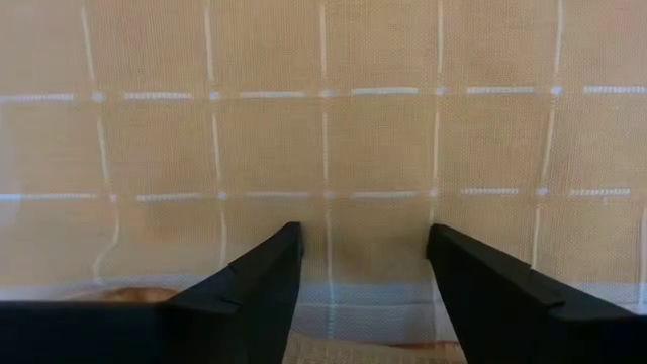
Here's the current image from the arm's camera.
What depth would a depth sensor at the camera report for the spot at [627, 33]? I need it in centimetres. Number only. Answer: 9.2
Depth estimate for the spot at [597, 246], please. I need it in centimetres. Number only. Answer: 10.6
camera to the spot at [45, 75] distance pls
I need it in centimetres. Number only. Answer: 9.8
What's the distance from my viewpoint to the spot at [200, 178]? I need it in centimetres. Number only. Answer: 10.7
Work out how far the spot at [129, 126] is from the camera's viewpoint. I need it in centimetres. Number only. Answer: 10.3
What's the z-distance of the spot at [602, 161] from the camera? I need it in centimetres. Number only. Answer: 10.0
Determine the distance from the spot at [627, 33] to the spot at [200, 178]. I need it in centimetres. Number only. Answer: 13.4
